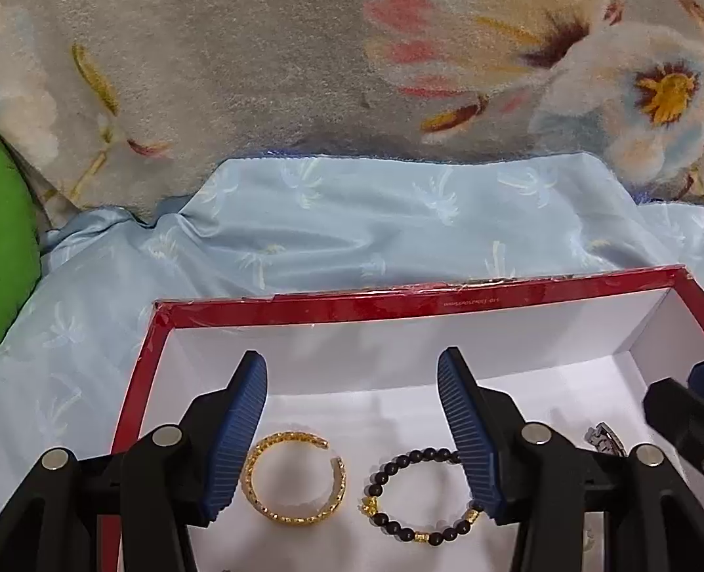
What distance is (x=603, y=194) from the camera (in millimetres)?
275

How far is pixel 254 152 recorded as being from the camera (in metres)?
0.32

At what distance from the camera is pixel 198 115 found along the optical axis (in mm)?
285

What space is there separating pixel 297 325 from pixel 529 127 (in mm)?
247

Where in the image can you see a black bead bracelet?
(422, 495)

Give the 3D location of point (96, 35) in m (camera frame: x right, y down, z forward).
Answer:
(-0.191, -0.180, 0.211)

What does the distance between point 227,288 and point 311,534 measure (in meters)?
0.18

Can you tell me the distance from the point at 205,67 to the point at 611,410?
15.07 inches

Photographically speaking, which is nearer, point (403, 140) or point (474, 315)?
point (474, 315)

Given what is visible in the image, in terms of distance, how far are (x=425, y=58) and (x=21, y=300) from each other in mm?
417

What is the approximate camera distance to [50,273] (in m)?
0.32

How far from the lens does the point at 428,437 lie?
229 mm

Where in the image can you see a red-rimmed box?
(416, 293)

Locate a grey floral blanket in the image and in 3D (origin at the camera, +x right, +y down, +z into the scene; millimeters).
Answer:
(285, 23), at (-45, -176, 228)

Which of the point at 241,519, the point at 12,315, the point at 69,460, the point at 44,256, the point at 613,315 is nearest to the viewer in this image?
the point at 69,460

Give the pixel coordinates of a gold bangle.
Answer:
(294, 482)

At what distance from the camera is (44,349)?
0.25m

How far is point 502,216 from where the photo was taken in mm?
296

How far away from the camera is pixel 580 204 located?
11.19 inches

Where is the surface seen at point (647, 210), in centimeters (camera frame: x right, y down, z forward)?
(29.2, -6.8, 31.5)

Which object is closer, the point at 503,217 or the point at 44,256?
the point at 503,217
